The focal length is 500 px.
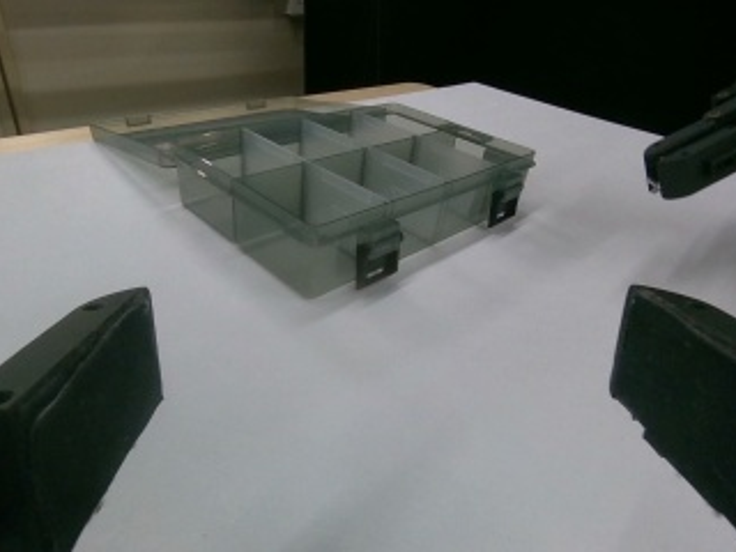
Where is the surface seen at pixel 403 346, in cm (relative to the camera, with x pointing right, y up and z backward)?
(1.5, -3.1, -22.2)

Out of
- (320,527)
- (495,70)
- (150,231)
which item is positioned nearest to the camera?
(320,527)

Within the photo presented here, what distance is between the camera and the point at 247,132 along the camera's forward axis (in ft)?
1.01

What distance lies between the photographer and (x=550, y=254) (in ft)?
1.01

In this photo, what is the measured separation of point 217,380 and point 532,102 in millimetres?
579

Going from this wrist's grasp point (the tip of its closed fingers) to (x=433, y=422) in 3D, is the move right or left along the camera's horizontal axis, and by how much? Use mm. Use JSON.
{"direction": "right", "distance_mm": 22}

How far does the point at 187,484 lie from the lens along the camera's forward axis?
6.04 inches

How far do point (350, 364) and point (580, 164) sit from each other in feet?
1.12

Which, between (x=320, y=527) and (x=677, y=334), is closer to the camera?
(x=677, y=334)

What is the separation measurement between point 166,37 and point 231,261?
4.952 ft

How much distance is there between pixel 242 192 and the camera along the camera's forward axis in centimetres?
24.3

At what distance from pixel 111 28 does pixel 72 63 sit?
0.15 metres

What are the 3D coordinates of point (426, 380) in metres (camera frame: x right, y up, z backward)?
(0.024, -0.043, -0.206)

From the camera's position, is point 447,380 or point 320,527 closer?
point 320,527

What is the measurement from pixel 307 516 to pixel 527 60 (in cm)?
122.4

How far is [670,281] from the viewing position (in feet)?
0.98

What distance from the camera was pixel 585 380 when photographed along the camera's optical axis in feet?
0.72

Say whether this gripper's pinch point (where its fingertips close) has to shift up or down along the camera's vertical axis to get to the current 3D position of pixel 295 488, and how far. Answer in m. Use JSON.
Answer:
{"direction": "down", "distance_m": 0.060}

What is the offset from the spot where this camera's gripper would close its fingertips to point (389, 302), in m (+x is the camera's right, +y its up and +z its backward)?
(0.008, -0.005, -0.133)

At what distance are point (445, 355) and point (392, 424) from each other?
48 mm

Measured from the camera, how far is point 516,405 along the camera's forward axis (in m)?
0.20

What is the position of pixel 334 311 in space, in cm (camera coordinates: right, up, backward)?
(-1.6, -1.7, -23.6)

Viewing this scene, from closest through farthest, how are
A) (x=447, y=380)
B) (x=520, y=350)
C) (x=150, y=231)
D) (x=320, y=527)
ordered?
(x=320, y=527) → (x=447, y=380) → (x=520, y=350) → (x=150, y=231)

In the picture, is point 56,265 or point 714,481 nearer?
point 714,481

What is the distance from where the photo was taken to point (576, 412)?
202 mm

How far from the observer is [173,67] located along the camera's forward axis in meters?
1.53

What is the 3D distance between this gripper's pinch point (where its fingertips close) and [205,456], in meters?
0.09
